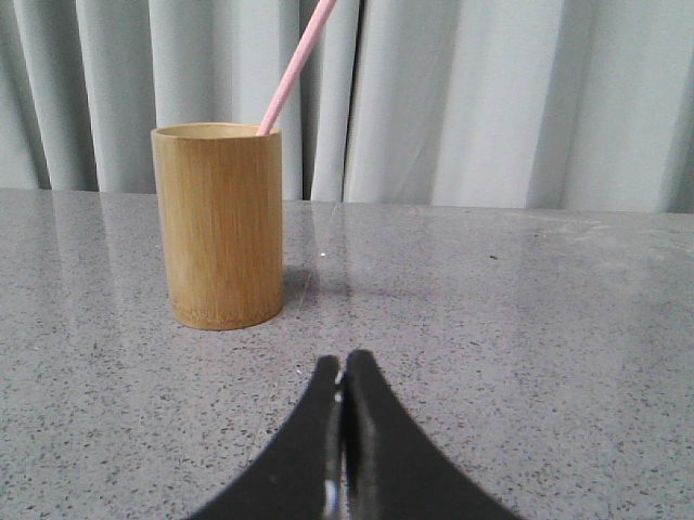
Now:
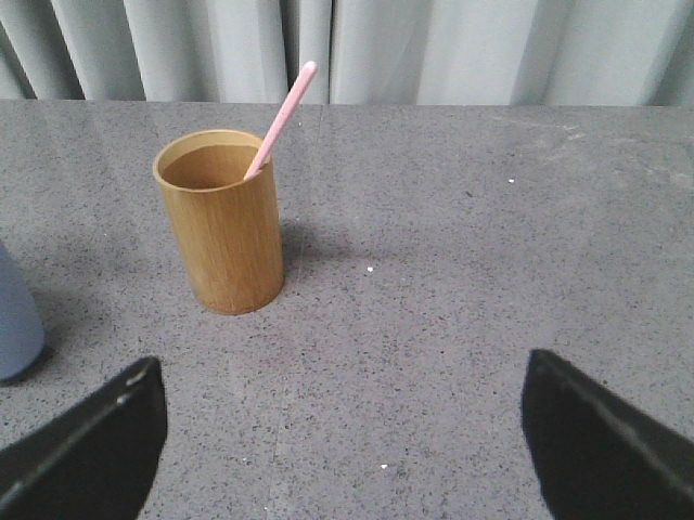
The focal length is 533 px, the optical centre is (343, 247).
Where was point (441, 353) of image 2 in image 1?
[478, 372]
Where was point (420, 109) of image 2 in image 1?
[434, 208]
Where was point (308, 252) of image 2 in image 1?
[312, 288]
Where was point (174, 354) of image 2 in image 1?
[133, 360]
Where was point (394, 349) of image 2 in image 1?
[415, 366]
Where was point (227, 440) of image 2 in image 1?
[183, 441]
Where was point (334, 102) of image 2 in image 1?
[347, 201]
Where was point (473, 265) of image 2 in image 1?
[506, 305]
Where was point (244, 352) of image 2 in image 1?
[223, 361]
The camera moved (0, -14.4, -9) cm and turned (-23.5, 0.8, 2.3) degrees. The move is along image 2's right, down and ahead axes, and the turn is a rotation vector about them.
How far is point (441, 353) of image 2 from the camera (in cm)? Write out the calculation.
Match in image 1: (478, 372)
Lens distortion: small
With the camera's turn undone = (478, 372) rotated by (23.5, -0.8, -2.3) degrees = (469, 145)
Parallax in y = 145 − 353 = -208 px
Pixels from centre = 145 − 247 = -102 px
Depth = (focal length × move down − pixels from centre × move ahead) ÷ parallax = (533 × (-14.4) − (-102) × (-9)) ÷ (-208) = (-7675.2 − 918) ÷ (-208) = -8593.2 ÷ (-208) = 41.3 cm
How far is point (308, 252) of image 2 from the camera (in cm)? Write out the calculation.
Match in image 1: (312, 288)
Lens distortion: small
With the camera's turn undone = (312, 288) rotated by (23.5, -0.8, -2.3) degrees = (300, 64)
Parallax in y = 64 − 252 = -188 px
Pixels from centre = 64 − 247 = -183 px
Depth = (focal length × move down − pixels from centre × move ahead) ÷ parallax = (533 × (-14.4) − (-183) × (-9)) ÷ (-188) = (-7675.2 − 1647) ÷ (-188) = -9322.2 ÷ (-188) = 49.6 cm
